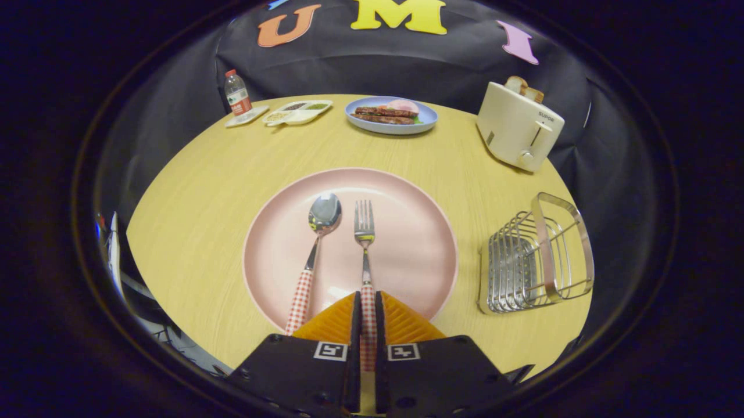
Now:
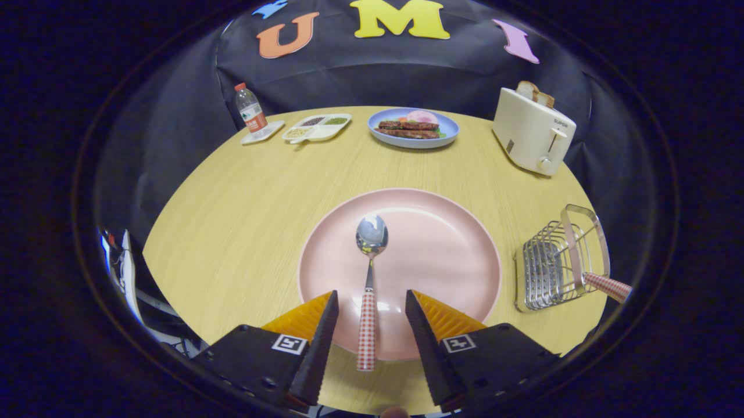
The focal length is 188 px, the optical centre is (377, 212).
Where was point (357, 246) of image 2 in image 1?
[308, 223]
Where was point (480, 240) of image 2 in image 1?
[438, 227]
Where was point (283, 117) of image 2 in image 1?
[269, 102]
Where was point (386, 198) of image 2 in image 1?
[343, 178]
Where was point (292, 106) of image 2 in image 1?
[281, 93]
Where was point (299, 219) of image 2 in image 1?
[260, 197]
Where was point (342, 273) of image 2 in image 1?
[288, 250]
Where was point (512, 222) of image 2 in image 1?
[482, 213]
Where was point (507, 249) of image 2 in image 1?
[473, 242]
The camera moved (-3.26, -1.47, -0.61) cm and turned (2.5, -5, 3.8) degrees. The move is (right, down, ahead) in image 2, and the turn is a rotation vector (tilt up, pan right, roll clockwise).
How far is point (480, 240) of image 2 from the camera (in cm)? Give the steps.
In image 1: (438, 227)
Lens distortion: too large to triangulate
Estimated depth ≈ 17.5 cm
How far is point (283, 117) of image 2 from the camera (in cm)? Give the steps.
In image 1: (269, 102)
Lens distortion: too large to triangulate
Estimated depth ≈ 54.6 cm
